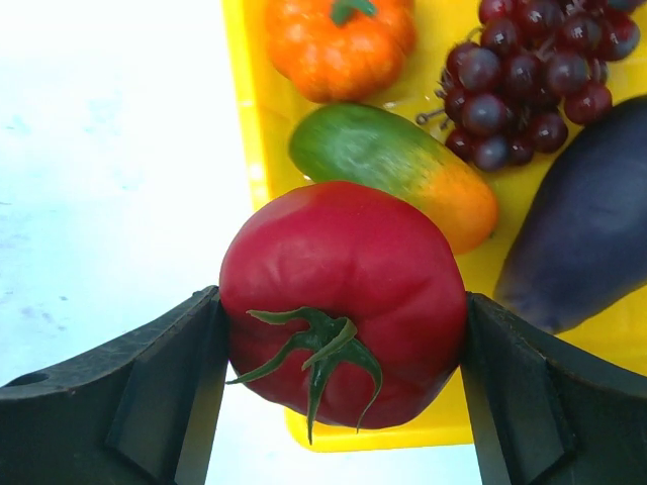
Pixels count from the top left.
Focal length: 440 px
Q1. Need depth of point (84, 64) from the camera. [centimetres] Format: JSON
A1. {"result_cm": 31}

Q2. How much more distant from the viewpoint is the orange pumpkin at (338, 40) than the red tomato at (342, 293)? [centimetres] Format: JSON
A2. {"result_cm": 10}

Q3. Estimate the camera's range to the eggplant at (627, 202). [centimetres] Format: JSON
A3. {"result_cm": 18}

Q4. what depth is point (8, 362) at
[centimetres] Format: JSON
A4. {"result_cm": 35}

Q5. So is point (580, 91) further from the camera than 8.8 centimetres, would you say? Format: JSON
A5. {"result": true}

